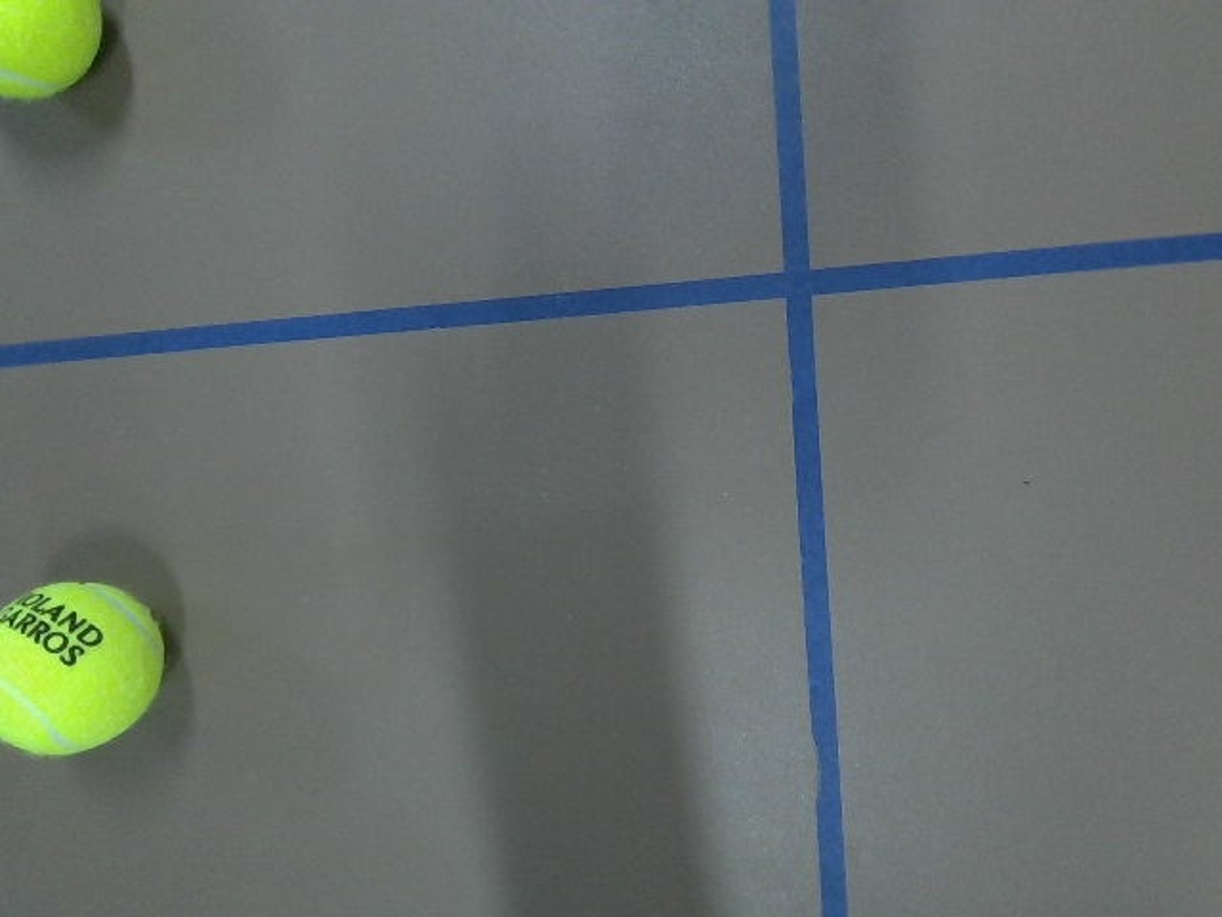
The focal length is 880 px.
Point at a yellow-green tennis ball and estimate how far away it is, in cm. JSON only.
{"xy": [83, 650], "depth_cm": 33.7}
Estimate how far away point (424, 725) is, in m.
0.378
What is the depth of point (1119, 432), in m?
0.335
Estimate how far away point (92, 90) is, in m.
0.387
